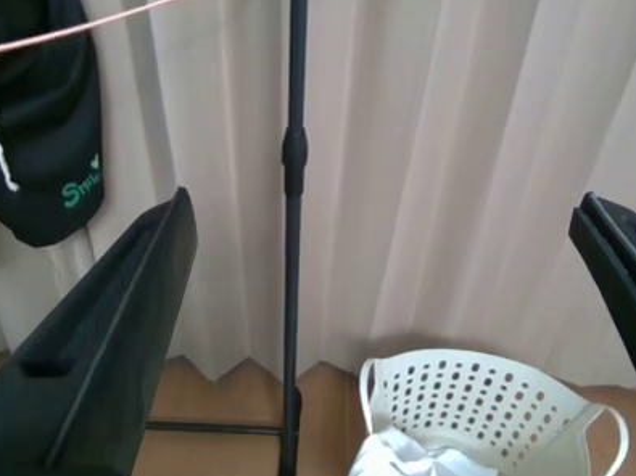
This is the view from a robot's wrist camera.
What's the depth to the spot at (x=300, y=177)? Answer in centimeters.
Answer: 69.1
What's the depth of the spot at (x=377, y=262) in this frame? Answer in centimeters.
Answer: 110.4
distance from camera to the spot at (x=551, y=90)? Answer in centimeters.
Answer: 85.4
